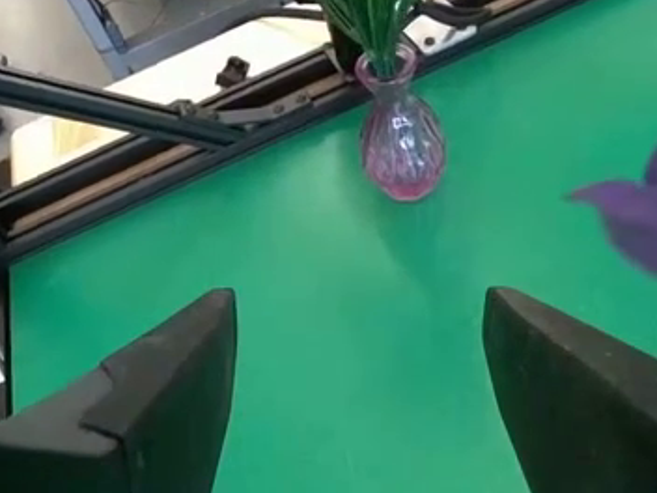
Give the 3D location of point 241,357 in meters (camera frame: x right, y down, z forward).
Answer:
(-0.057, 0.072, 0.397)

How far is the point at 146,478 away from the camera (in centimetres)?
6.2

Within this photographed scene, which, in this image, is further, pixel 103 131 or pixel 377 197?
pixel 103 131

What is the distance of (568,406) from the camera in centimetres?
8.3

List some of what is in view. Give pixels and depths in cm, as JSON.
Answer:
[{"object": "pink vase", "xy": [404, 144], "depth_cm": 39.4}]

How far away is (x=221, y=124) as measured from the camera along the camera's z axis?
474 mm

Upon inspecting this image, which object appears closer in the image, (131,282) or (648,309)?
(648,309)

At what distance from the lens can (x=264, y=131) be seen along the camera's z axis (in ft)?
1.609

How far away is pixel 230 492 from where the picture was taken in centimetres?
35.1

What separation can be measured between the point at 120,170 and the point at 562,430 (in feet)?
1.595

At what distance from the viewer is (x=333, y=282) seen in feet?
1.358

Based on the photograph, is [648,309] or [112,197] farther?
[112,197]

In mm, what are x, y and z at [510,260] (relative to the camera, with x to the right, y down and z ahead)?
(116, 8, 393)

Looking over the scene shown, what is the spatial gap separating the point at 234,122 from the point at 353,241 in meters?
0.143

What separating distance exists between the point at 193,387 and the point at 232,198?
1.346 feet

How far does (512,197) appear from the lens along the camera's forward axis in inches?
16.57

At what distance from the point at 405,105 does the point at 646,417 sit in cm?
33.3

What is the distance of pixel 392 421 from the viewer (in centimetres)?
35.3
